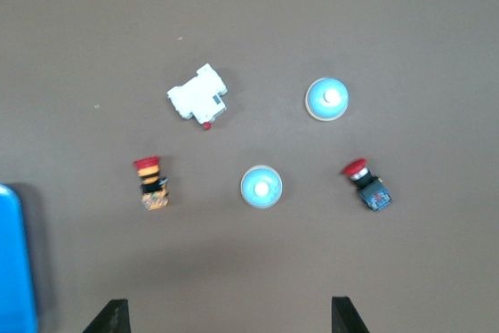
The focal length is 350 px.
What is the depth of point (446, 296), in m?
0.551
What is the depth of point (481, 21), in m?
0.515
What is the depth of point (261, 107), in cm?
53.2
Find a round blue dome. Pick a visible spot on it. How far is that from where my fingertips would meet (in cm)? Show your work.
Where the fingertips would meet: pixel (230, 304), depth ~ 16.4 cm
Round blue dome: pixel (326, 99), depth ~ 49.8 cm
Ahead = object depth - fingertip depth = 49.8 - 16.4 = 33.4 cm
Right of the fingertips ~ 11.8 cm
Down from the fingertips ~ -17.5 cm
Straight-line distance = sqrt(ahead**2 + right**2 + down**2) = sqrt(33.4**2 + 11.8**2 + (-17.5)**2) = 39.5 cm
